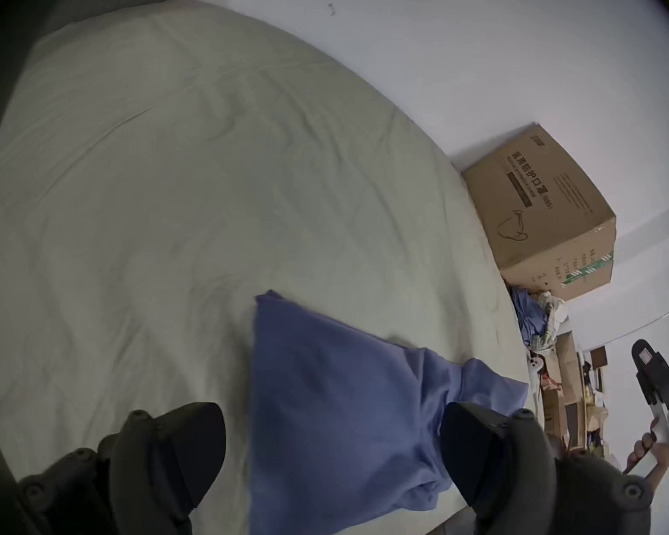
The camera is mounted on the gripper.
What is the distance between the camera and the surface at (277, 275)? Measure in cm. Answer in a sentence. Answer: I'd say 19.0 cm.
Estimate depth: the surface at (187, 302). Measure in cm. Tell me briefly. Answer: Around 13.8 cm.
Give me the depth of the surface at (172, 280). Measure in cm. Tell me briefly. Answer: 13.7 cm, roughly.
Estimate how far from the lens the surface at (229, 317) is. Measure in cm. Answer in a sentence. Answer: It's 15.2 cm away.
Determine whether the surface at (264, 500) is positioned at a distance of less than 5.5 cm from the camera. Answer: No
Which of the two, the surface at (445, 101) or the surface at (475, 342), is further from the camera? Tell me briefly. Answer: The surface at (445, 101), I'd say.
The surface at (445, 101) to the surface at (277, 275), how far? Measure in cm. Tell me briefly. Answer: approx 107.2 cm
